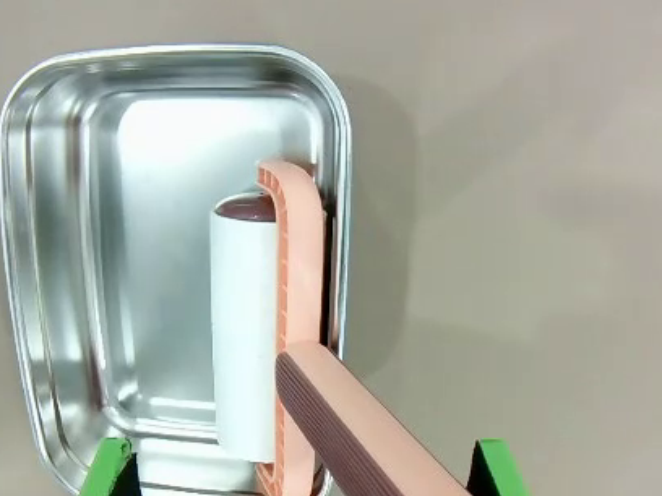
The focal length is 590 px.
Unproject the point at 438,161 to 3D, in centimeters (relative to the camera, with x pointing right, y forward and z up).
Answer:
(4.5, 24.1, 3.7)

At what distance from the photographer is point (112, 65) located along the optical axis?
0.192m

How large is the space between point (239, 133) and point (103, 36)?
0.253ft

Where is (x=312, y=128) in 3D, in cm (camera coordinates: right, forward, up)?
(-0.7, 23.8, 4.9)

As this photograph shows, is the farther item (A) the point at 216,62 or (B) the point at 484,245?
(B) the point at 484,245

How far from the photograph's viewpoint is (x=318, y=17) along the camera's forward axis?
230 millimetres

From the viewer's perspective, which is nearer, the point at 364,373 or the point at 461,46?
the point at 461,46

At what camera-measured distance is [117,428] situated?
0.266m

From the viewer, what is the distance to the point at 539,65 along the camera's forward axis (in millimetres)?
229

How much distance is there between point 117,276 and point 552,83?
0.210 metres

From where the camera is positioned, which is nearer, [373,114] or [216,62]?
[216,62]

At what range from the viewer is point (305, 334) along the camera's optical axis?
19.5cm

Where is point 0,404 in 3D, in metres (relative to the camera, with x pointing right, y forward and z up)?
(-0.183, 0.281, -0.083)

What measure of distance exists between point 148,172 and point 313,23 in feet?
0.311

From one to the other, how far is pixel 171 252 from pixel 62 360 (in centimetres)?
6.9

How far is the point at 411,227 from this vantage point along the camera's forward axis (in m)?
0.248

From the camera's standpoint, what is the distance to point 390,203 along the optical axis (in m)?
0.246

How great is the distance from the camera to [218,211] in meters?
0.209

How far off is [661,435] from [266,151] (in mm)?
244

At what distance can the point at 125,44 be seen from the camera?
0.235 metres

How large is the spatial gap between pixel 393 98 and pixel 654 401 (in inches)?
7.75
